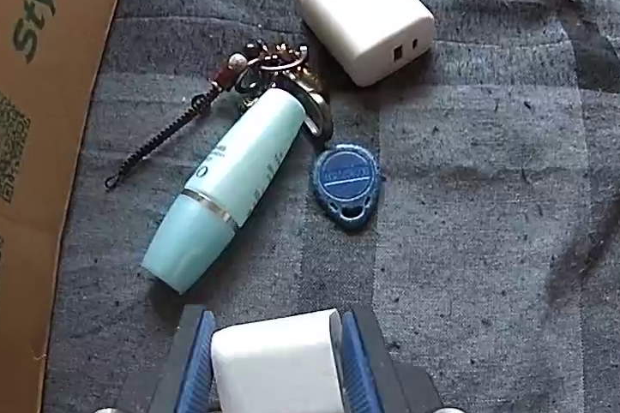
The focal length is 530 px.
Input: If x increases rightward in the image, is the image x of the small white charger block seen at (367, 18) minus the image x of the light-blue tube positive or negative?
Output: positive
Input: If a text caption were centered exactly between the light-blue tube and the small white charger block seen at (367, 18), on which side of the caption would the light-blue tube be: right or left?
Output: left
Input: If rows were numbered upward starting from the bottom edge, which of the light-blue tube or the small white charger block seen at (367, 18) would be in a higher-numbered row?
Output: the small white charger block
